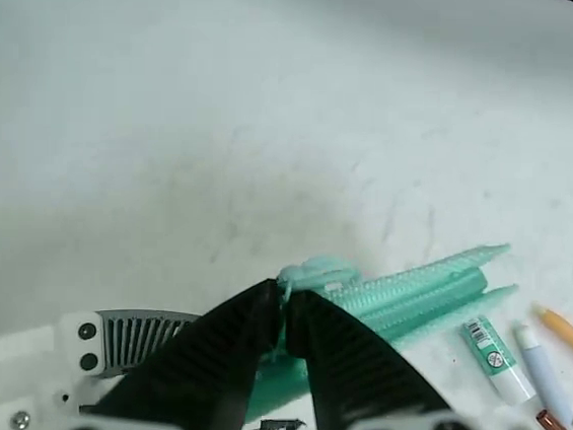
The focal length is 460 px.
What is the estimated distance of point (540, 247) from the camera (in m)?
0.33

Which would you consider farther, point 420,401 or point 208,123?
point 208,123

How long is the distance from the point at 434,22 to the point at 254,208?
0.760 ft

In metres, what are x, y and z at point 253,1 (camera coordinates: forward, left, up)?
(0.432, 0.031, 0.199)

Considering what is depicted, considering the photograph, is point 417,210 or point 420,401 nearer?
point 420,401

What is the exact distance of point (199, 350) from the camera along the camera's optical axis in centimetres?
10.3

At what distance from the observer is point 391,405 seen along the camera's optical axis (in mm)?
85

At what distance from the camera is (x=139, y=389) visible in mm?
89

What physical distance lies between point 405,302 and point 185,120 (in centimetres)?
29.3

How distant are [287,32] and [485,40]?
0.569 feet

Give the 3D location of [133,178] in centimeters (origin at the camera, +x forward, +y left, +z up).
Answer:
(38.5, 12.6, 3.0)

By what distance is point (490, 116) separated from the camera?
0.37 m

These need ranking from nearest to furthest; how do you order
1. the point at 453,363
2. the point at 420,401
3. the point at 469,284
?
the point at 420,401
the point at 469,284
the point at 453,363

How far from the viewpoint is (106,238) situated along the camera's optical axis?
370mm

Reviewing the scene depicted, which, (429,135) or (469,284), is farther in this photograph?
(429,135)

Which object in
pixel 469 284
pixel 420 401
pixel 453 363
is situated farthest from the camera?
pixel 453 363

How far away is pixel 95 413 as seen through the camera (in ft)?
0.27

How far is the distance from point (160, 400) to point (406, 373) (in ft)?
0.16

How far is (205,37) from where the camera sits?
1.391 ft

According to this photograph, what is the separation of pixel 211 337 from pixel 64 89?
38.8cm

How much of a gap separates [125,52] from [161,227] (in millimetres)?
176

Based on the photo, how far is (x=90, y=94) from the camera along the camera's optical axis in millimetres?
416

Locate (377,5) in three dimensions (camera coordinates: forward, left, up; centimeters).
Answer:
(41.7, -8.3, 19.0)
